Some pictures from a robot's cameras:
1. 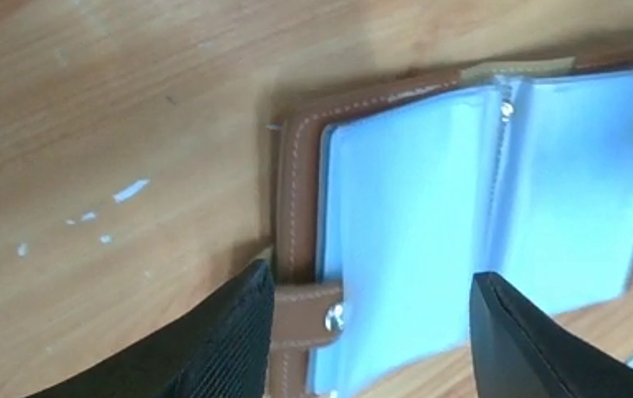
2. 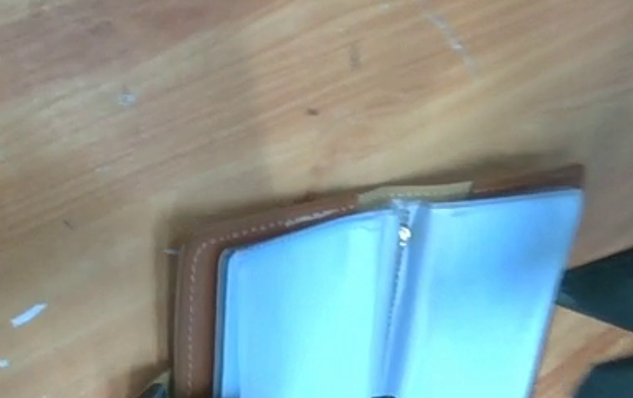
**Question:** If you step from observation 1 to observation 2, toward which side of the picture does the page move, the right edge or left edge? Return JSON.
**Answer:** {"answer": "left edge"}

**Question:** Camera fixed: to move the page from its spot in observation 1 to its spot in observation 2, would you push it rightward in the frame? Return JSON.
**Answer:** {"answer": "no"}

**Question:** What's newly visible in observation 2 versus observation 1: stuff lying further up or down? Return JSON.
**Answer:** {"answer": "up"}

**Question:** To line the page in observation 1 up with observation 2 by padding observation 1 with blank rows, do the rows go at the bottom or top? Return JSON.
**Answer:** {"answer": "top"}

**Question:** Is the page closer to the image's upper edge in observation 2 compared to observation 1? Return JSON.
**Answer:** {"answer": "no"}

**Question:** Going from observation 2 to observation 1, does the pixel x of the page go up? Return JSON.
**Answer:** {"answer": "yes"}

